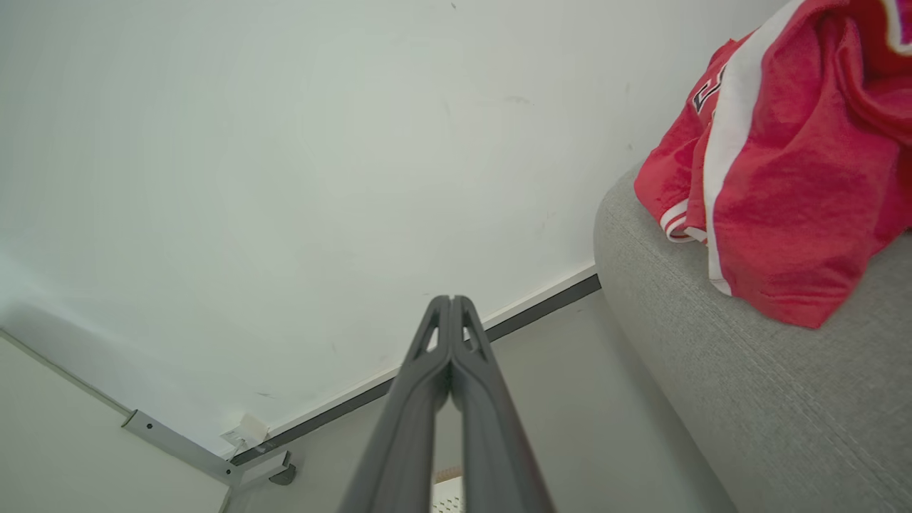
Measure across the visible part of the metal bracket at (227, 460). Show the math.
Physical span ≈ 36.0 cm
Edge pixels: (139, 436), (292, 478)
Span in the image = √((292 − 139)² + (478 − 436)²) = 159 px
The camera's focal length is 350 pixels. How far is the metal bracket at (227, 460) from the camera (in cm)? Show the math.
Depth = focal length × physical span / span in the image = 350 × 36.0 / 159 = 79.2 cm
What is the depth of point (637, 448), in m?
0.500
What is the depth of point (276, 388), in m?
0.910
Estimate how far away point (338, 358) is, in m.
0.855
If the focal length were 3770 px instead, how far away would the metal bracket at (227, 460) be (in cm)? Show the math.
Depth = focal length × physical span / span in the image = 3770 × 36.0 / 159 = 853.6 cm
